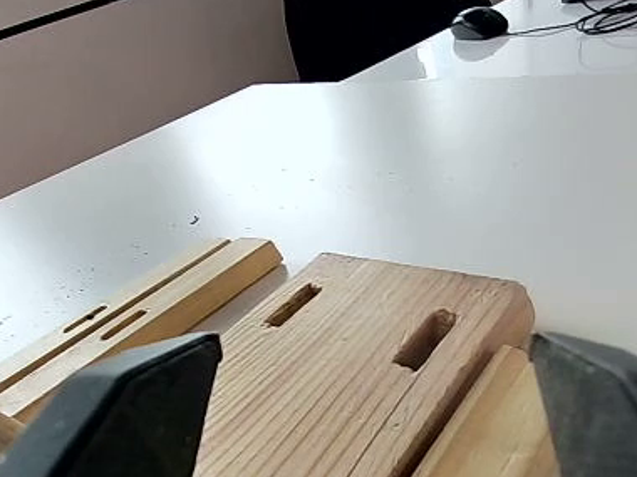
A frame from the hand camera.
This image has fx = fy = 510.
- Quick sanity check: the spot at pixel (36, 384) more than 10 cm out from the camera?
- Yes
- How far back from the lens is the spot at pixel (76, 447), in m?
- About 0.06 m
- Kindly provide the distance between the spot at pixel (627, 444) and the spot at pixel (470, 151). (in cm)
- About 41 cm
